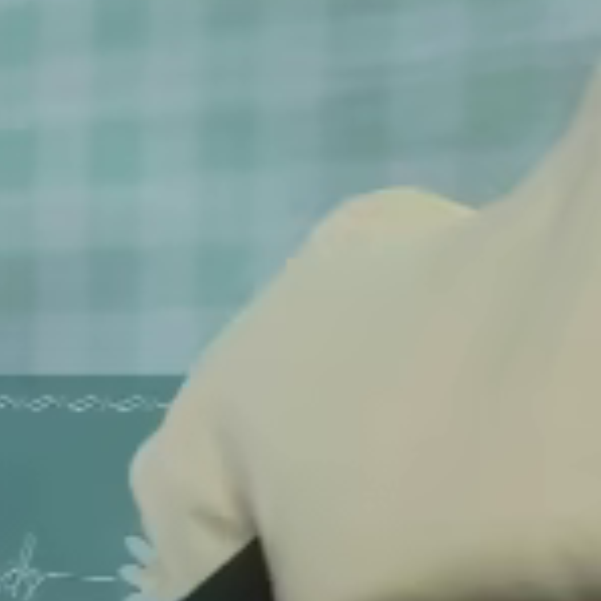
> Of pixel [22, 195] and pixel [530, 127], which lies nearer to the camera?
Pixel [530, 127]
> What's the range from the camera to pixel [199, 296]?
Approx. 57.4 cm
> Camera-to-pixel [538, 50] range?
Approx. 49.4 cm
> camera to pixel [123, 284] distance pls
Approx. 59.6 cm
